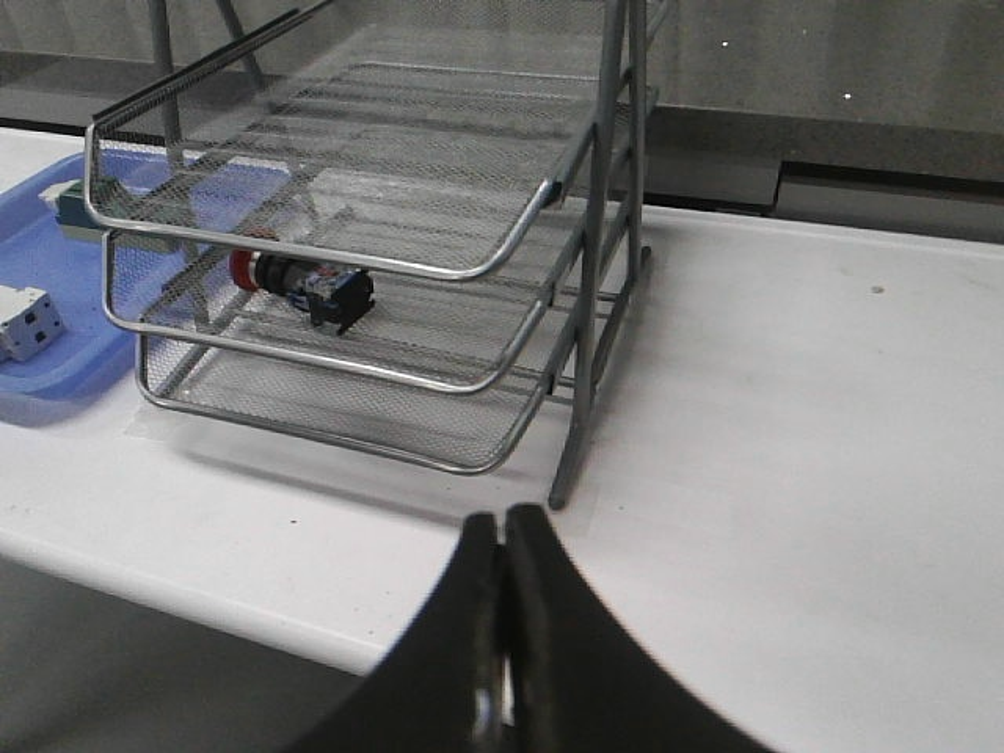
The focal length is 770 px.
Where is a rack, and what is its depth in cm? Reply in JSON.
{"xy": [433, 145], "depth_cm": 45.6}
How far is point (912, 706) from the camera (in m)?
0.347
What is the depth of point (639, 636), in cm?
38.0
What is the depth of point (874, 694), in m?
0.353
